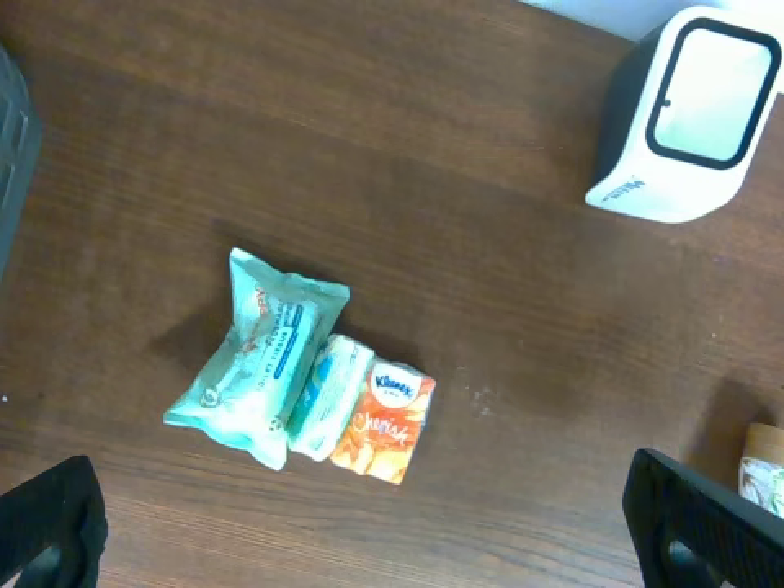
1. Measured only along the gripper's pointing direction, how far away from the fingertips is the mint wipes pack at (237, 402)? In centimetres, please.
18.8 centimetres
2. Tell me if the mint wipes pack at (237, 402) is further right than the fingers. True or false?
false
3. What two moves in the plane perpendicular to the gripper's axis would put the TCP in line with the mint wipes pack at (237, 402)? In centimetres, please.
left 7.8 centimetres and down 12.7 centimetres
